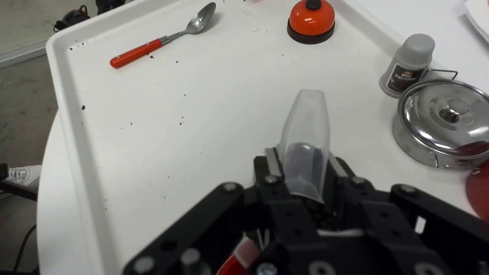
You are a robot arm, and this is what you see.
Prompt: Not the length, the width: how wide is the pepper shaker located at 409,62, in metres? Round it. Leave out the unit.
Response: 0.04

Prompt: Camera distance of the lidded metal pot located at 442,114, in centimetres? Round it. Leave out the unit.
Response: 29

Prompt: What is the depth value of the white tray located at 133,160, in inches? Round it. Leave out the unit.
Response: 14

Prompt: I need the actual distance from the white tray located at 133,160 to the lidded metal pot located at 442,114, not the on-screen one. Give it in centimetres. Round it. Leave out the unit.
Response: 36

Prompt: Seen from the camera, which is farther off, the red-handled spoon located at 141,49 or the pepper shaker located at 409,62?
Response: red-handled spoon

